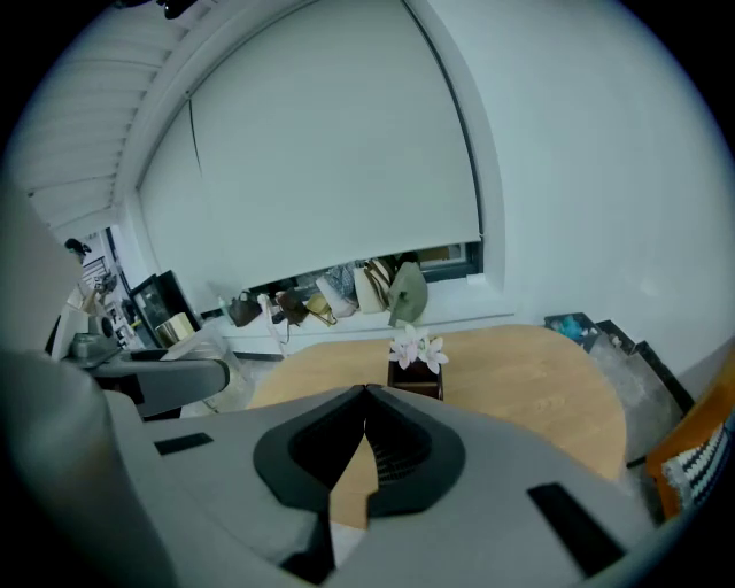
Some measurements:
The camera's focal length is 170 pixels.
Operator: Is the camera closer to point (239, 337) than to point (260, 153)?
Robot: nope
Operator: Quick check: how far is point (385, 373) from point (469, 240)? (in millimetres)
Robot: 801
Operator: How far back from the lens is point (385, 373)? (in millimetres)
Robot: 454
